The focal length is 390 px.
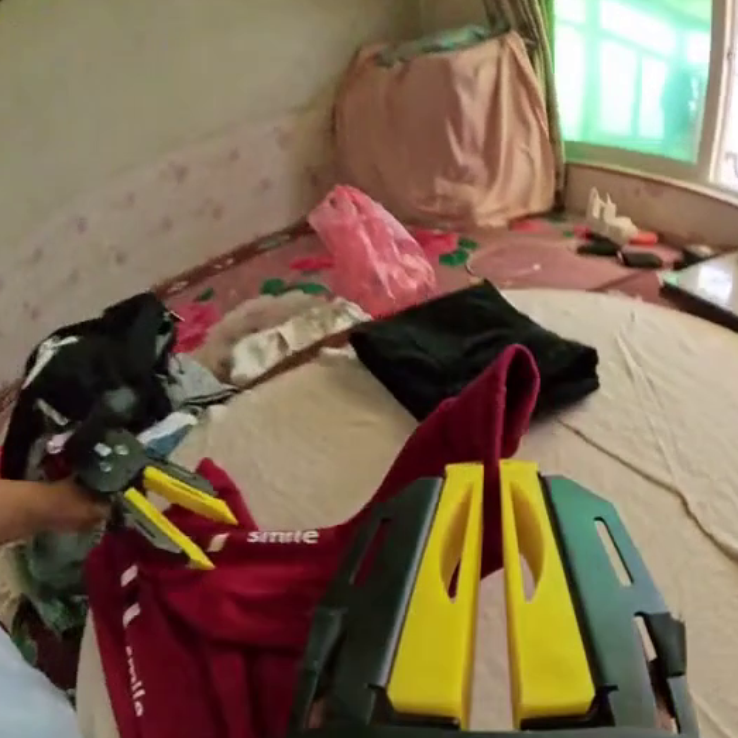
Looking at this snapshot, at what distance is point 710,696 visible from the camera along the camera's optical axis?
0.15 m

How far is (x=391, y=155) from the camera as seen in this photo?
1712 millimetres

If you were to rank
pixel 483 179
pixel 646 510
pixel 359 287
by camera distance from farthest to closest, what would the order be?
1. pixel 483 179
2. pixel 359 287
3. pixel 646 510

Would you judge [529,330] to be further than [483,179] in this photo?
No

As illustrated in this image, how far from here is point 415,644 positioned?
5.9 cm

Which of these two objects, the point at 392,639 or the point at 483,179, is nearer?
the point at 392,639

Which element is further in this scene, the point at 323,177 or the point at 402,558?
the point at 323,177

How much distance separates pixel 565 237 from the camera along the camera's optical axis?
1224mm

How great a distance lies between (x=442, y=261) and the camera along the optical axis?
123.7 cm

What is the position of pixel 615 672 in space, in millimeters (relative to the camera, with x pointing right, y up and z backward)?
(38, -49, -42)

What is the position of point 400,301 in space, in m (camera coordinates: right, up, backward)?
(0.067, 0.157, -0.927)

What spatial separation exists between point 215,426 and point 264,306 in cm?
70.2

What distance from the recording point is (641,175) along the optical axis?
1153 mm

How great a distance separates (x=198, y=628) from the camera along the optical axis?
328 millimetres

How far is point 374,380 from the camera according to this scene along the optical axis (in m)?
0.62

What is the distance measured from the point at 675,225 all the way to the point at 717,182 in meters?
0.25

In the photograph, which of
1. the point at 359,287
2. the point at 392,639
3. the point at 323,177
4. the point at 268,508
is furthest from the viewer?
the point at 323,177

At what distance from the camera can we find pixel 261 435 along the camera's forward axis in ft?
1.91

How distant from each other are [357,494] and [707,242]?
1363mm

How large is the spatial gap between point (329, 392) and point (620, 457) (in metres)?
0.43

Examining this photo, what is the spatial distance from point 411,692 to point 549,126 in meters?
1.83

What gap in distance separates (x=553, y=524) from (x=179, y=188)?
2.26m

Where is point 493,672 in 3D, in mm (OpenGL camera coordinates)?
(89, -245, -245)
